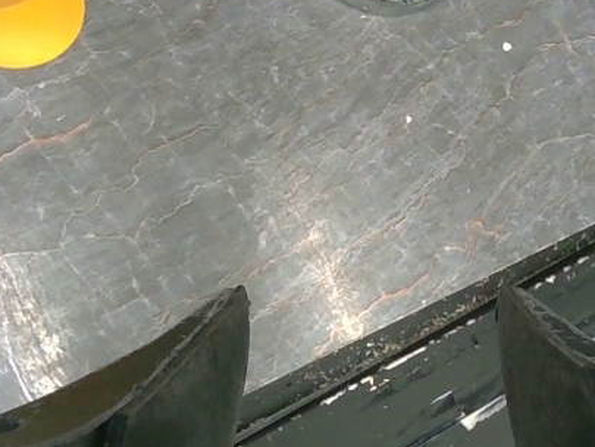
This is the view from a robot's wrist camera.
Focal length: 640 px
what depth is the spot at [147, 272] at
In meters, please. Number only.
0.382
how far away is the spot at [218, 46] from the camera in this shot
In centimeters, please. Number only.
39.1
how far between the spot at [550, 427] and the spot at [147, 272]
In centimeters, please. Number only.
30.9
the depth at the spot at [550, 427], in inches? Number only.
3.9
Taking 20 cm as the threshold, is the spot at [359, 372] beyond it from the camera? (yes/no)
yes
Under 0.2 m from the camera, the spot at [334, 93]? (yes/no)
no
